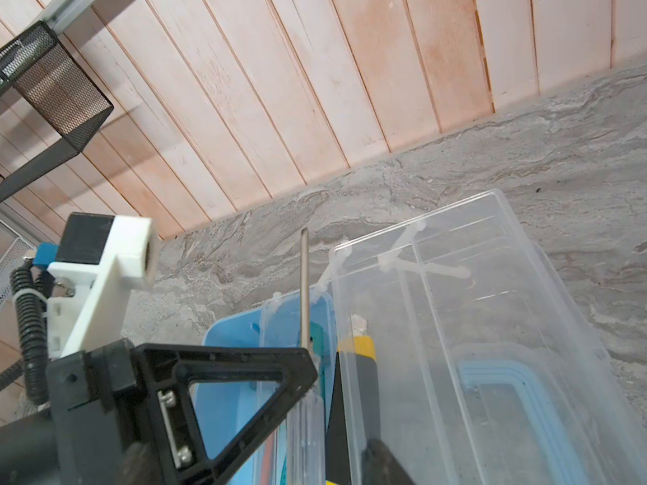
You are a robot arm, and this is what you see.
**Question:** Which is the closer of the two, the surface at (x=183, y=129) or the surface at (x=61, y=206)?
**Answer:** the surface at (x=183, y=129)

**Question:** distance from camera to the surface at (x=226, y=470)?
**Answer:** 139 millimetres

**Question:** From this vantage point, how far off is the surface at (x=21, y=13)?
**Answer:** 466 millimetres

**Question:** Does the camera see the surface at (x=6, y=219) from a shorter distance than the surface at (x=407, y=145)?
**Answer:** no

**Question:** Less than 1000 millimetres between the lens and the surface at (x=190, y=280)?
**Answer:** yes

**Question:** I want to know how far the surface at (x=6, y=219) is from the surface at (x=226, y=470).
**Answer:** 873 millimetres

